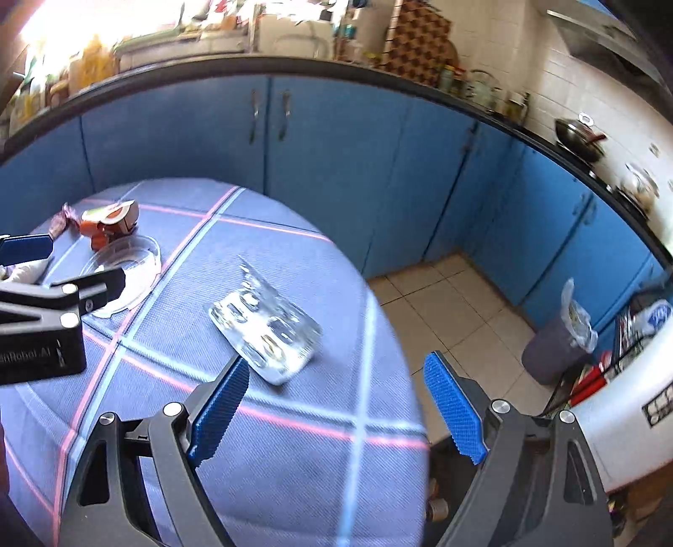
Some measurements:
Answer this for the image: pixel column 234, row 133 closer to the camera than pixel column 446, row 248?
Yep.
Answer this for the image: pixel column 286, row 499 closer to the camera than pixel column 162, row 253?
Yep.
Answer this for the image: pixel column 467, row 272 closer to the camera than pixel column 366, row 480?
Nope.
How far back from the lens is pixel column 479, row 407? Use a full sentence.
From where the picture was taken, pixel column 479, row 407 is about 2.8 in away.
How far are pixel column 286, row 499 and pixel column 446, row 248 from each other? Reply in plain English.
Straight-line distance, pixel column 286, row 499 to pixel column 446, row 248: 51.0 in.
